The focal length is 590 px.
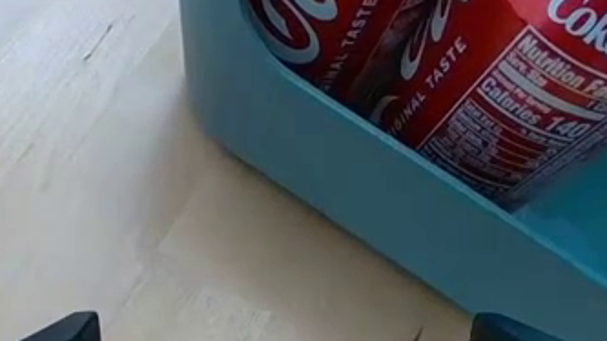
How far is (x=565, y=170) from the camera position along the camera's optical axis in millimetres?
177

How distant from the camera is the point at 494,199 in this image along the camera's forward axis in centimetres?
18.9

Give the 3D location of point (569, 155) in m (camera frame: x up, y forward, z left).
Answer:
(0.003, 0.167, -0.068)

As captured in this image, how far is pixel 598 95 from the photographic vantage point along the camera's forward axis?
14.7 cm

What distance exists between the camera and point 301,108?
16.8cm

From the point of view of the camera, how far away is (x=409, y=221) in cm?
18.5

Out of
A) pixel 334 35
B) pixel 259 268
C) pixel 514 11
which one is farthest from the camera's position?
pixel 259 268

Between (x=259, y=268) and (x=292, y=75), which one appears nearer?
(x=292, y=75)

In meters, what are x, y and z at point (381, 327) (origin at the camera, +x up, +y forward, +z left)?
(-0.058, 0.218, -0.028)

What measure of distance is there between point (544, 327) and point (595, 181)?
0.103 meters

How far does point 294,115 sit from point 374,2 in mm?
36

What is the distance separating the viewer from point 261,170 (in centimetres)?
21.6

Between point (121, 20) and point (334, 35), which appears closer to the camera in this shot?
point (334, 35)

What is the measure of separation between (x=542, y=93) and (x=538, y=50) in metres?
0.011

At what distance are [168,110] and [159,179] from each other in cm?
3.1

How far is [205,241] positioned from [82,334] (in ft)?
0.403

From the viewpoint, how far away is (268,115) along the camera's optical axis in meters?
0.181

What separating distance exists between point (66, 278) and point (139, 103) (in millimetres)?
77

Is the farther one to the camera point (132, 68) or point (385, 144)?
point (132, 68)

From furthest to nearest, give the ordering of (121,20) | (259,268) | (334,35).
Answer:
(121,20), (259,268), (334,35)

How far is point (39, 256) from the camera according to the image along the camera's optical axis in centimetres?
19.2

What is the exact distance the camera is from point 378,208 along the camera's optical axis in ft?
0.624

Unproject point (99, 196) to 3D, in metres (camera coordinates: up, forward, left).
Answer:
(-0.009, 0.208, 0.075)
